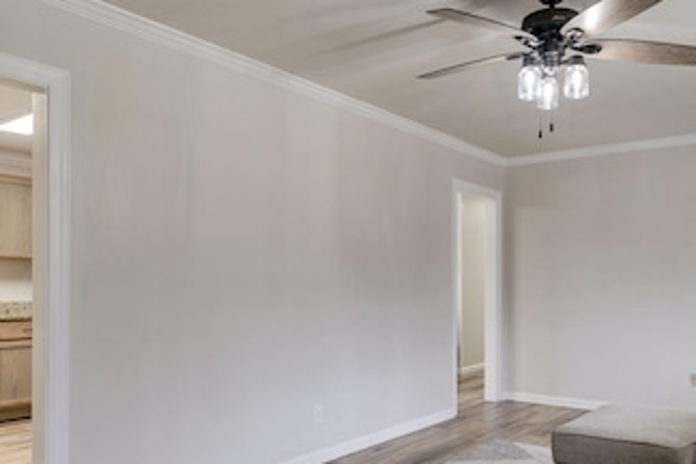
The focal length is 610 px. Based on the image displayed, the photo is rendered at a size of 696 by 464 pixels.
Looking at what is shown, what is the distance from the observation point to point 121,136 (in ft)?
10.0

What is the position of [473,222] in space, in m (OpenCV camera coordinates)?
(1.77, -0.12, 8.36)

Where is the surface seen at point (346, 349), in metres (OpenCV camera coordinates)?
(0.01, 0.81, 4.18)

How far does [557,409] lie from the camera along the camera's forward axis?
5.32 meters

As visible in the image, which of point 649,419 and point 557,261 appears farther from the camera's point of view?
point 557,261

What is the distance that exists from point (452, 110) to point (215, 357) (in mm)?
2383

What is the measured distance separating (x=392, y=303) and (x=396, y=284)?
0.50 feet

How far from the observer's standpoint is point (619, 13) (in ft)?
7.23

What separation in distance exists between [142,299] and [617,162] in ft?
13.6

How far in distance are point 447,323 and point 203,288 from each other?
2446 mm

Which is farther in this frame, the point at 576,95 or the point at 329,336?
the point at 329,336

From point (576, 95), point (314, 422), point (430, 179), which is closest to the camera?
point (576, 95)

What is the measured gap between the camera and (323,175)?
4.08m

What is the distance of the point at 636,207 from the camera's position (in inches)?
203

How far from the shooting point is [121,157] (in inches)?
120

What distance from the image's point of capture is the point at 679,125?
15.2 ft

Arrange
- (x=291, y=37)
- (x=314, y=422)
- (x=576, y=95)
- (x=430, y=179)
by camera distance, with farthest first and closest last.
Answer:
(x=430, y=179) > (x=314, y=422) > (x=291, y=37) > (x=576, y=95)

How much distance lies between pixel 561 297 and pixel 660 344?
37.9 inches

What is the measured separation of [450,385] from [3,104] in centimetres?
391

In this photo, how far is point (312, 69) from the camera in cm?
372

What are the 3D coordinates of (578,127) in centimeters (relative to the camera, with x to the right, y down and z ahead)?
(185, -82, 479)

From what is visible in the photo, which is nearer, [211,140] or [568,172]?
[211,140]

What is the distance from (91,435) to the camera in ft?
9.31
